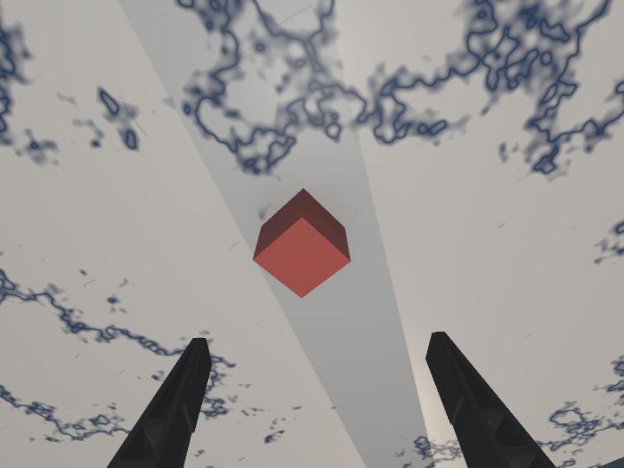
Q1. With depth held fixed, what translation aligns the gripper with the cube? Give it in millimetres. Leave out the unit. Use signs: + is right and up.
A1. [-6, +11]

Q2. Tell me if the tool tip is pointed at the spot at <442, 265> with no more than 50 mm of miss. Answer yes or no.
A2. no

Q3. How far does the spot at <465, 197> sit from the gripper fingertips? Give it in millimetres. Leave out the unit.
A3. 113

Q4. How far away is the spot at <59, 166> from the hand's fingertips? Give it in millimetres. Leave out the unit.
A4. 154

